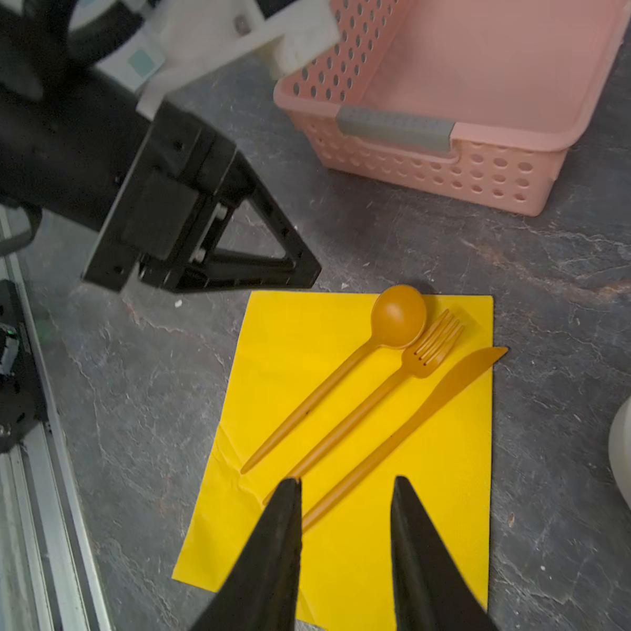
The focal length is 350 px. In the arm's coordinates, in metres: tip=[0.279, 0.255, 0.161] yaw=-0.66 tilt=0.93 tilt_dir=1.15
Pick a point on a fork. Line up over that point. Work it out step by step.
Fork: at (425, 356)
Where the gripper would land: (411, 484)
Error right in the picture: about 0.017 m
Error up in the picture: about 0.076 m
Picture right, in the arm's axes = (cos(yaw), sin(yaw)) = (cos(-0.66), sin(-0.66)) = (0.790, -0.613)
Picture up, in the arm's axes = (-sin(yaw), cos(yaw)) = (0.613, 0.790)
Move = error right * picture right + error up * picture up = 0.017 * (0.790, -0.613) + 0.076 * (0.613, 0.790) = (0.060, 0.050) m
Goal = tip + move = (0.279, 0.255) + (0.060, 0.050) = (0.339, 0.305) m
Distance to move = sqrt(0.060^2 + 0.050^2) = 0.078 m
Already lined up (within 0.02 m)? 0.078 >= 0.02, so no
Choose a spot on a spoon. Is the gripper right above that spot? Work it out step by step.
Spoon: at (400, 309)
Where the gripper would land: (411, 484)
Error right in the picture: about 0.004 m
Error up in the picture: about 0.104 m
Picture right, in the arm's axes = (cos(yaw), sin(yaw)) = (cos(-0.66), sin(-0.66)) = (0.790, -0.613)
Picture up, in the arm's axes = (-sin(yaw), cos(yaw)) = (0.613, 0.790)
Move = error right * picture right + error up * picture up = 0.004 * (0.790, -0.613) + 0.104 * (0.613, 0.790) = (0.067, 0.080) m
Goal = tip + move = (0.279, 0.255) + (0.067, 0.080) = (0.346, 0.335) m
Distance to move = sqrt(0.067^2 + 0.080^2) = 0.104 m
Lined up (within 0.02 m)? 0.104 >= 0.02, so no
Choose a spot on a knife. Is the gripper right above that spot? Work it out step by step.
Knife: at (467, 371)
Where the gripper would land: (411, 484)
Error right in the picture: about 0.043 m
Error up in the picture: about 0.064 m
Picture right, in the arm's axes = (cos(yaw), sin(yaw)) = (cos(-0.66), sin(-0.66)) = (0.790, -0.613)
Picture up, in the arm's axes = (-sin(yaw), cos(yaw)) = (0.613, 0.790)
Move = error right * picture right + error up * picture up = 0.043 * (0.790, -0.613) + 0.064 * (0.613, 0.790) = (0.073, 0.024) m
Goal = tip + move = (0.279, 0.255) + (0.073, 0.024) = (0.352, 0.279) m
Distance to move = sqrt(0.073^2 + 0.024^2) = 0.077 m
Lined up (within 0.02 m)? 0.077 >= 0.02, so no
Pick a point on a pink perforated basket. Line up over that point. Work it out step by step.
Pink perforated basket: at (449, 99)
Where the gripper would land: (411, 484)
Error right in the picture: about 0.060 m
Error up in the picture: about 0.290 m
Picture right, in the arm's axes = (cos(yaw), sin(yaw)) = (cos(-0.66), sin(-0.66)) = (0.790, -0.613)
Picture up, in the arm's axes = (-sin(yaw), cos(yaw)) = (0.613, 0.790)
Move = error right * picture right + error up * picture up = 0.060 * (0.790, -0.613) + 0.290 * (0.613, 0.790) = (0.225, 0.192) m
Goal = tip + move = (0.279, 0.255) + (0.225, 0.192) = (0.504, 0.447) m
Distance to move = sqrt(0.225^2 + 0.192^2) = 0.296 m
Already lined up (within 0.02 m)? 0.296 >= 0.02, so no
